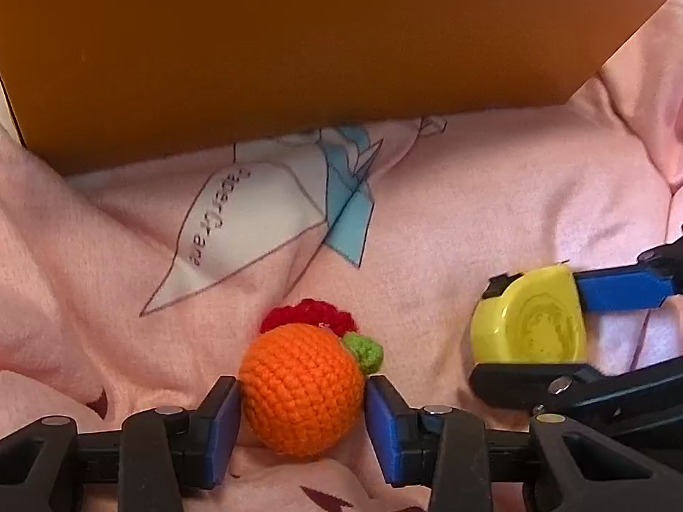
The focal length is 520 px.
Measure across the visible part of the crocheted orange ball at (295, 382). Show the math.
Real span ≈ 3.7 cm
Edge pixels: (266, 332), (333, 446)
Apparent span = √((333 − 266)² + (446 − 332)²) = 132 px
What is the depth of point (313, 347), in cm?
14.0
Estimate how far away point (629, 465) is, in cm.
7.2
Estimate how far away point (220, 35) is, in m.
0.141
